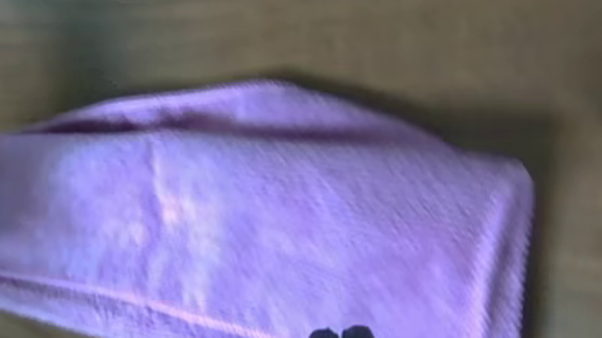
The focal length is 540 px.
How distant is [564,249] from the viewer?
16.6 cm

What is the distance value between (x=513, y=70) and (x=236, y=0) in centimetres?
13.3

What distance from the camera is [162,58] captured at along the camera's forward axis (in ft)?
0.899

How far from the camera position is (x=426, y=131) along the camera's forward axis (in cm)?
19.3

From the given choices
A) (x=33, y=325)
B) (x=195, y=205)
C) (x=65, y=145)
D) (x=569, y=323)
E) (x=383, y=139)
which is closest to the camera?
(x=569, y=323)

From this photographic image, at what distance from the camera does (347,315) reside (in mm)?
187

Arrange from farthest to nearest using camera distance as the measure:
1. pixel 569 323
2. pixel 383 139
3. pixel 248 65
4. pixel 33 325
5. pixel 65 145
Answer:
pixel 33 325 > pixel 65 145 > pixel 248 65 > pixel 383 139 > pixel 569 323

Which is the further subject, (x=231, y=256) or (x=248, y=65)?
(x=248, y=65)

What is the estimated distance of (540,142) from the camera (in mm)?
173

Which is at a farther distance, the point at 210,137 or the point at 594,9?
the point at 210,137

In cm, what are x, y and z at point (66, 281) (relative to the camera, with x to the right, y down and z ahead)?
(-11.2, 5.4, 26.3)

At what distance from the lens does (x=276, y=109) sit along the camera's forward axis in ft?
0.729

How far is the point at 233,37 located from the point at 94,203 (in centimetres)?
10.1

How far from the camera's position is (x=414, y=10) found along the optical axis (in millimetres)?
203

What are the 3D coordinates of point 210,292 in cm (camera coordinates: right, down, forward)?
(-3.6, 5.0, 21.9)

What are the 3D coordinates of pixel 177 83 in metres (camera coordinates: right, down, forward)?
(-0.060, -0.042, 0.267)

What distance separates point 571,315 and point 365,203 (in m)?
0.075

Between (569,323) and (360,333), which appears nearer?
(360,333)

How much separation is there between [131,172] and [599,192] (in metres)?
0.187

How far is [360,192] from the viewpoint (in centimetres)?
18.5

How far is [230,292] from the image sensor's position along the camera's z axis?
0.701ft

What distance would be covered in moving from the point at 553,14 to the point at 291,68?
0.345 ft

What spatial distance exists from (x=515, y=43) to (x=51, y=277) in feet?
0.771
